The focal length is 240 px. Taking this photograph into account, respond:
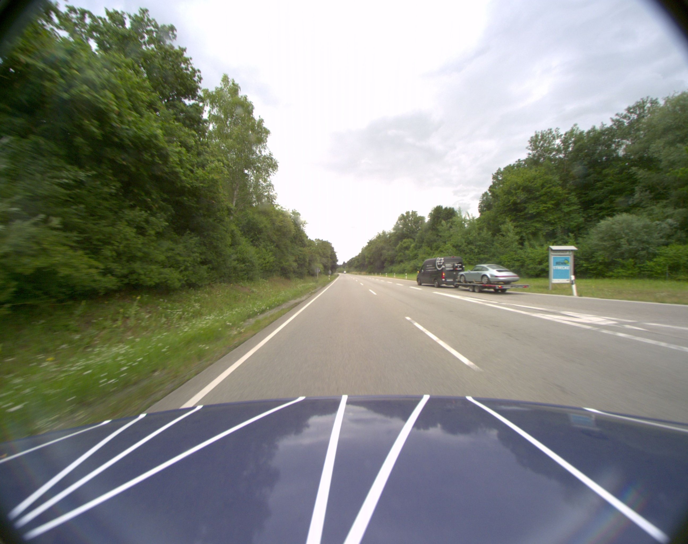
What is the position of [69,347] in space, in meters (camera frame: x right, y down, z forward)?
(-6.13, 1.60, 5.37)

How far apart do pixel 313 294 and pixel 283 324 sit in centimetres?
1031

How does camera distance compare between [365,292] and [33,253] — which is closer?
[33,253]

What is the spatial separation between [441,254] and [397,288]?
98.9 ft

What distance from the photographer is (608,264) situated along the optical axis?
1005 inches

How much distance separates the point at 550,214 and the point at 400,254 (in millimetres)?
40809

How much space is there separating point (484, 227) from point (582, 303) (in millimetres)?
38397

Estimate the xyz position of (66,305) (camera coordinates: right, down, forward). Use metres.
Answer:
(-7.50, 0.82, 6.50)

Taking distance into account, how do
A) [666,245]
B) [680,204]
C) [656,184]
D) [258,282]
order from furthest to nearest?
1. [656,184]
2. [680,204]
3. [666,245]
4. [258,282]

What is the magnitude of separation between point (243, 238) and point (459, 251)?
37655mm

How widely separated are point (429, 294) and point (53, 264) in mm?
15629

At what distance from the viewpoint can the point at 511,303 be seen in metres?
10.8

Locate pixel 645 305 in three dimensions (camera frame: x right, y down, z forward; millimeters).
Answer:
(11662, 1213, 9396)

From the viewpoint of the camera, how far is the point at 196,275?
1148 centimetres

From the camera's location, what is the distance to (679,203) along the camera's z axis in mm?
24676

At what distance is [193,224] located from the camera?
1180 cm

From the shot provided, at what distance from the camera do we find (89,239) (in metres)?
6.74

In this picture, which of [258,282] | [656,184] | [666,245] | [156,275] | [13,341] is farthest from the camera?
[656,184]

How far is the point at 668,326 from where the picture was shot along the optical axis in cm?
632

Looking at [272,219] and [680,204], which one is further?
[680,204]

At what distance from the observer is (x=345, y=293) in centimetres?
1805

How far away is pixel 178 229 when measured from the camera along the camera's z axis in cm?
1236

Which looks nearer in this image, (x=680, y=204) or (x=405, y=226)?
(x=680, y=204)
